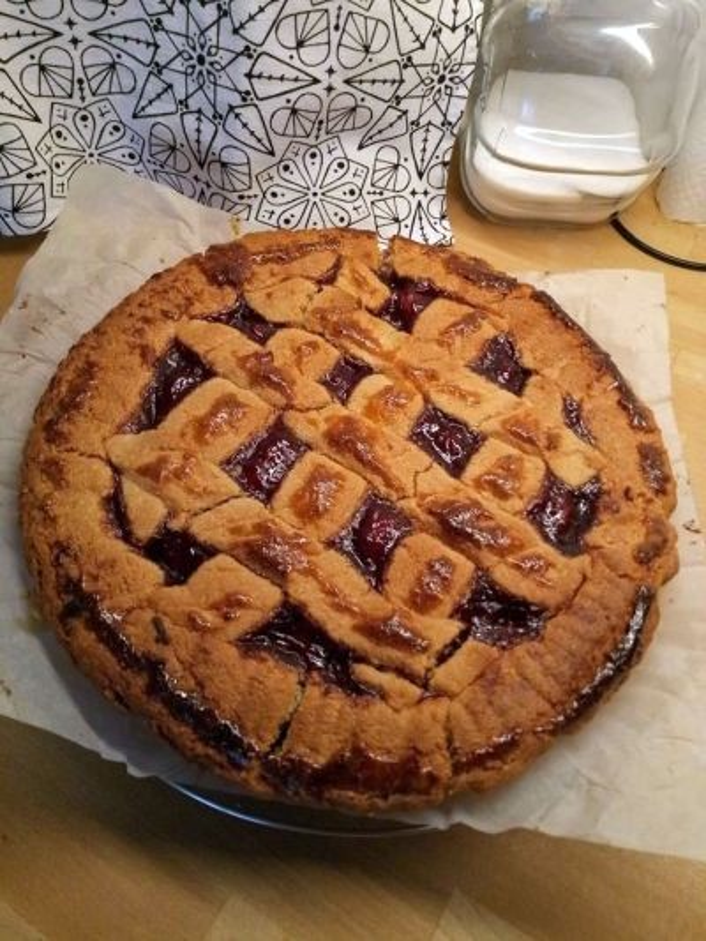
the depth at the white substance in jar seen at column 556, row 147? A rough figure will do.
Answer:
82 cm
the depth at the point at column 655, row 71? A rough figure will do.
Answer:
82 cm
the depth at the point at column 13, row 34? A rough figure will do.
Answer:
69 cm
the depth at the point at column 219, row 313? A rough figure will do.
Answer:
66 cm
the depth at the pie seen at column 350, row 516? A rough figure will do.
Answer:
59 cm
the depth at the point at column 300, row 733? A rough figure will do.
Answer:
56 cm
